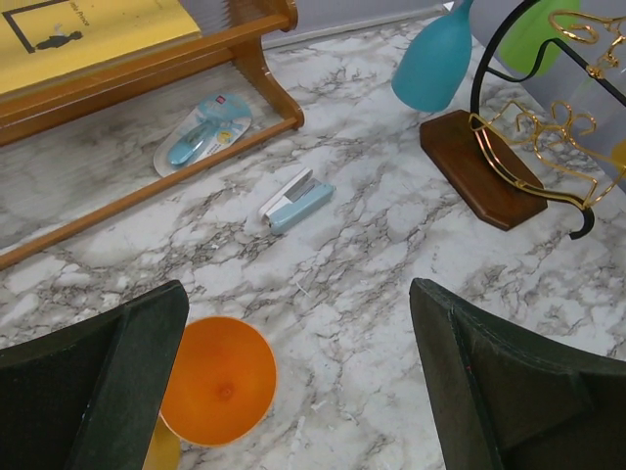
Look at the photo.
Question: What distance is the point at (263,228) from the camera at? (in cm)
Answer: ~49.8 cm

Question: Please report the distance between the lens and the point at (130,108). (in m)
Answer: ~0.549 m

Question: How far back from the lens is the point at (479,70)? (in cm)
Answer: ~53.7 cm

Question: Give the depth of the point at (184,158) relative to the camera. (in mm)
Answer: ~501 mm

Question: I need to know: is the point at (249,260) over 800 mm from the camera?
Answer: no

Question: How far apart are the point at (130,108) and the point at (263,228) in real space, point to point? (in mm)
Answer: ~271 mm

